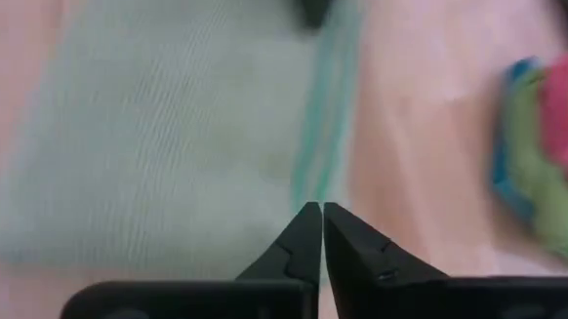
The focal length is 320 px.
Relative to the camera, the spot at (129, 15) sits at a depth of 0.15 m.
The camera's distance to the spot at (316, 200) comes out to 0.17 m.
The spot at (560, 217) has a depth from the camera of 0.21 m.
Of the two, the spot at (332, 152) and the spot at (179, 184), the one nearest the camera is the spot at (179, 184).
